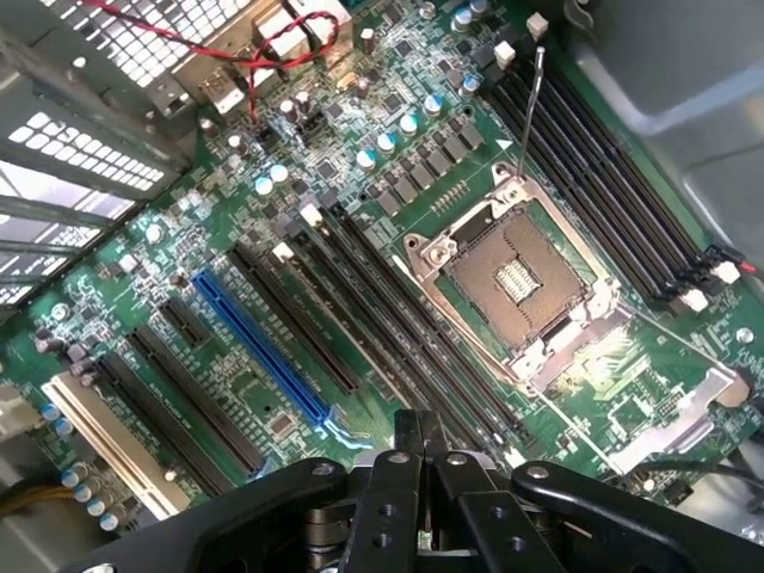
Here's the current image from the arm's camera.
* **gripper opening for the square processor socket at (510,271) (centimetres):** 4.8
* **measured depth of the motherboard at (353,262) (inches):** 8.8
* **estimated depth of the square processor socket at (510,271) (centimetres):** 23.2
